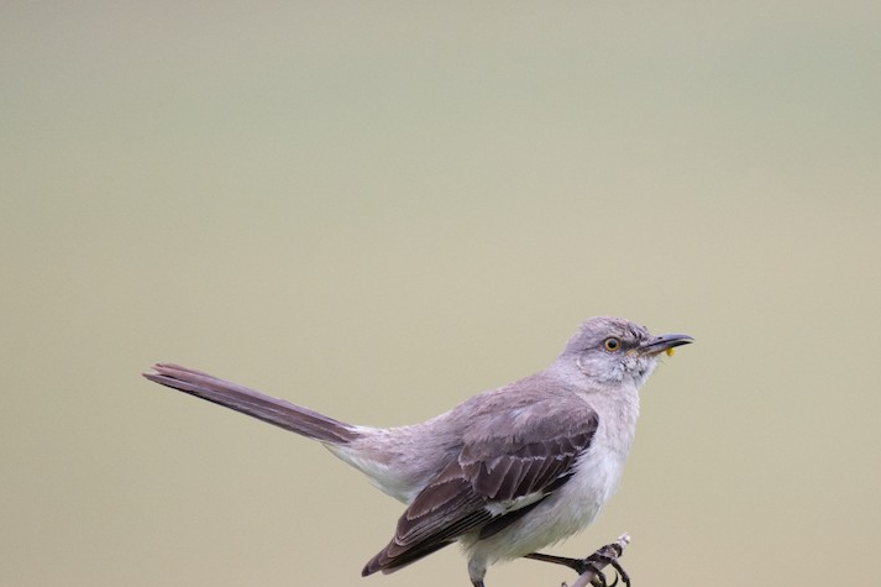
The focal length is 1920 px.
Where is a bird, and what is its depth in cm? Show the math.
Position in the image: (491, 459)
Edge pixels: (148, 378), (624, 454)
Apparent size = √((624 − 148)² + (454 − 378)²) = 482 px
Real size ≈ 18.5 cm
Distance from the camera = focal length × real size ÷ apparent size = 1920 × 18.5 ÷ 482 = 73.7 cm
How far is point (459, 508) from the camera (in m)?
0.707
